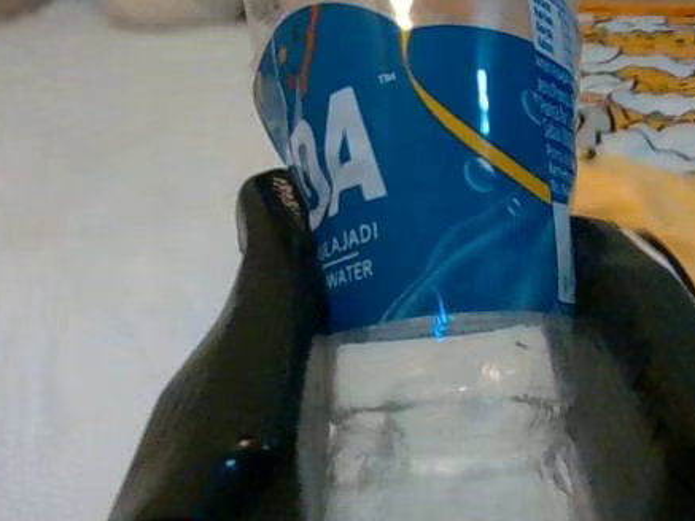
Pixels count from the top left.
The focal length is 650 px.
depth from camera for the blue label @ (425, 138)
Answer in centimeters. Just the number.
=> 7.9
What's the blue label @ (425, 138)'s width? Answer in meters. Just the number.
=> 0.037
